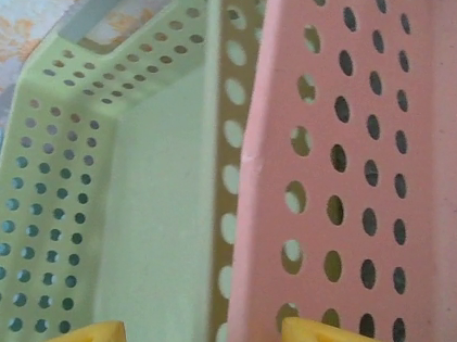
### If the photo were rotated 180 degrees, which side would the pink basket at pixel (337, 138) end up on, left or right?
left

### Which way, right or left, should you tell someone standing in front of the camera and facing it to turn so the yellow-green basket at pixel (54, 171) is straight ahead?
right

